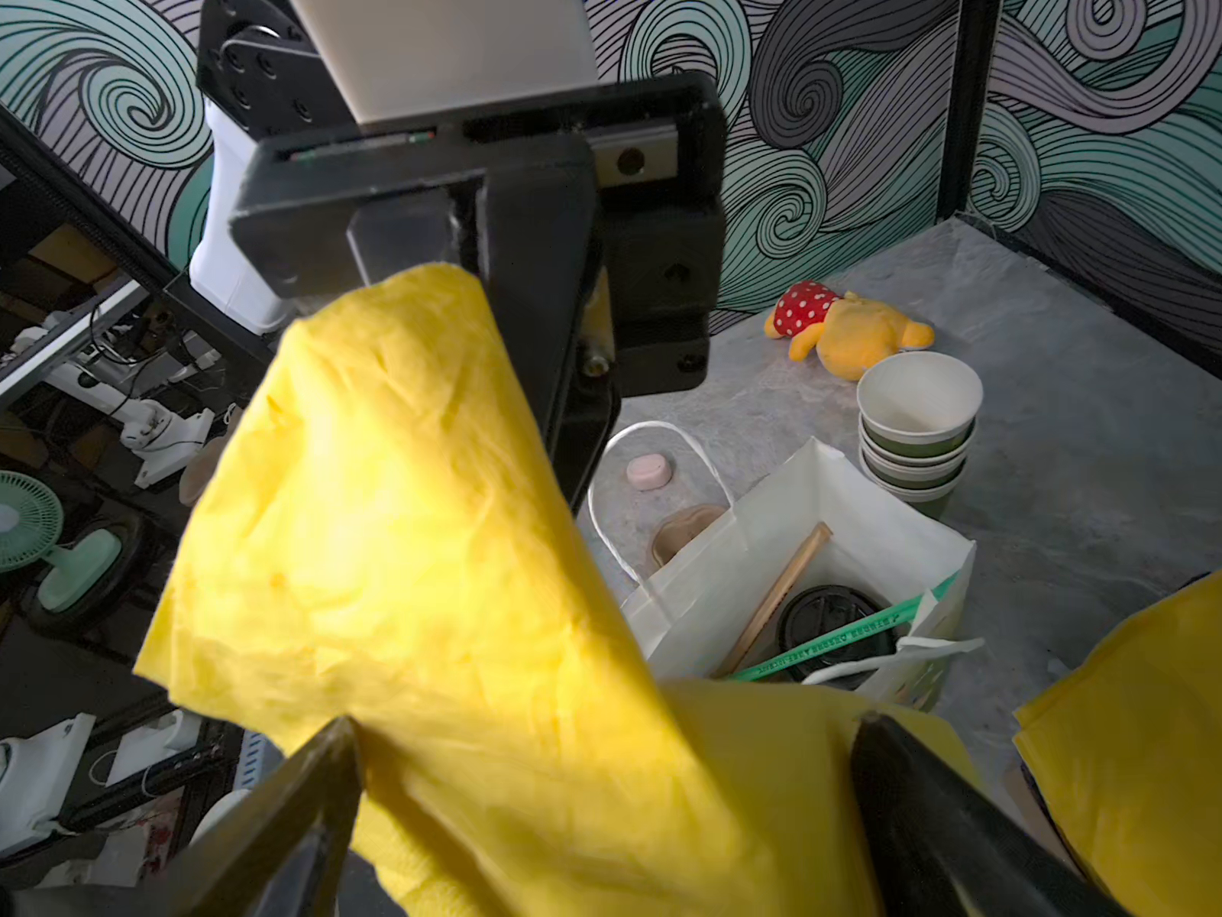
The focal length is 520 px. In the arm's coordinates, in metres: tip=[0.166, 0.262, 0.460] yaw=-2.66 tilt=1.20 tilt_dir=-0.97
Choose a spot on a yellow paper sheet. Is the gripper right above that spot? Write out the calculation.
Yellow paper sheet: at (405, 555)
Where the gripper would land: (598, 746)
Offset right in the picture: about -0.011 m
Offset up in the picture: about 0.013 m
Picture right, in the arm's axes = (cos(yaw), sin(yaw)) = (cos(-2.66), sin(-2.66)) = (-0.886, -0.463)
Picture up, in the arm's axes = (-sin(yaw), cos(yaw)) = (0.463, -0.886)
Move = offset right * picture right + offset up * picture up = -0.011 * (-0.886, -0.463) + 0.013 * (0.463, -0.886) = (0.016, -0.006) m
New position = tip + move = (0.166, 0.262) + (0.016, -0.006) = (0.182, 0.256) m
Distance to move = sqrt(0.016^2 + (-0.006)^2) = 0.017 m
Lined up (within 0.02 m)? 0.017 < 0.02, so yes
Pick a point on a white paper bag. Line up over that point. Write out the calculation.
White paper bag: at (840, 510)
Where the gripper would land: (598, 746)
Offset right in the picture: about 0.104 m
Offset up in the picture: about 0.187 m
Picture right, in the arm's axes = (cos(yaw), sin(yaw)) = (cos(-2.66), sin(-2.66)) = (-0.886, -0.463)
Picture up, in the arm's axes = (-sin(yaw), cos(yaw)) = (0.463, -0.886)
Move = offset right * picture right + offset up * picture up = 0.104 * (-0.886, -0.463) + 0.187 * (0.463, -0.886) = (-0.006, -0.214) m
New position = tip + move = (0.166, 0.262) + (-0.006, -0.214) = (0.160, 0.048) m
Distance to move = sqrt((-0.006)^2 + (-0.214)^2) = 0.214 m
Already lined up (within 0.02 m)? 0.214 >= 0.02, so no
